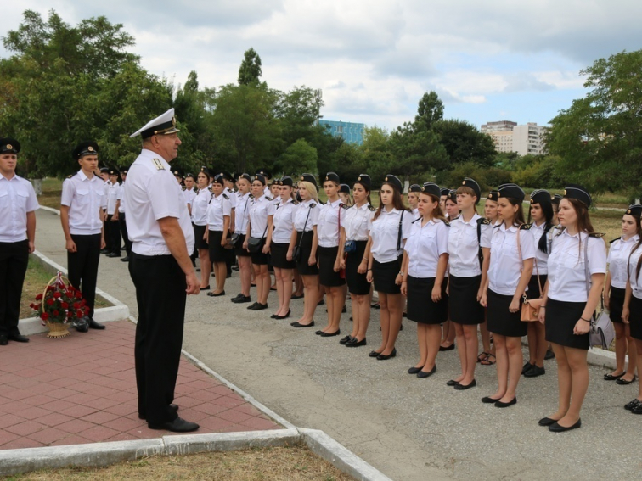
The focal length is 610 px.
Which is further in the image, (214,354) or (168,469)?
(214,354)

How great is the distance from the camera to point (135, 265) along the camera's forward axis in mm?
4222

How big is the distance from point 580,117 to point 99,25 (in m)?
30.1

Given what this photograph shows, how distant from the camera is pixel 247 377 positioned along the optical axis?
6.09 metres

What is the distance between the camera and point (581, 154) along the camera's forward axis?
103 ft

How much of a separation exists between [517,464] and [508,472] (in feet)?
0.56

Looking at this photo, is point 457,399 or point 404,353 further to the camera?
point 404,353

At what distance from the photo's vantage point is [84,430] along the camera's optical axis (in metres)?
4.33

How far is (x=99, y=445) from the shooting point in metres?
3.94

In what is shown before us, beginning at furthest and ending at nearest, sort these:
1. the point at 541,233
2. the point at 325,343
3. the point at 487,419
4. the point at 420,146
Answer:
the point at 420,146
the point at 325,343
the point at 541,233
the point at 487,419

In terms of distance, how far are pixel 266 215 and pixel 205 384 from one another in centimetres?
423

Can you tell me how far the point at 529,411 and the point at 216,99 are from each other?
52203 millimetres

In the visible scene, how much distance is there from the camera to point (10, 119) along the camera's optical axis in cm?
3209

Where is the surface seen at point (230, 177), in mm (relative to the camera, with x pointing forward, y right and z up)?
(12714, -1880, 1307)

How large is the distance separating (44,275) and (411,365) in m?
7.66

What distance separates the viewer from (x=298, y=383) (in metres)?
5.96

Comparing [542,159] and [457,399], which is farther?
[542,159]

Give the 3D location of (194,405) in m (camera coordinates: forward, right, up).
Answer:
(4.94, -1.03, -1.34)

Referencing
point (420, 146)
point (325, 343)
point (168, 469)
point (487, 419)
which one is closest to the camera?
point (168, 469)

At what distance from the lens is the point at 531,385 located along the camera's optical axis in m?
6.05

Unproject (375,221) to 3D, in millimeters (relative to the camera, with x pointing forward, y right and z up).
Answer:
(6915, 620, 212)

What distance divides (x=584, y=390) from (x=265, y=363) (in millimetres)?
3211

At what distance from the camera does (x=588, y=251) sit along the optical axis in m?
4.75
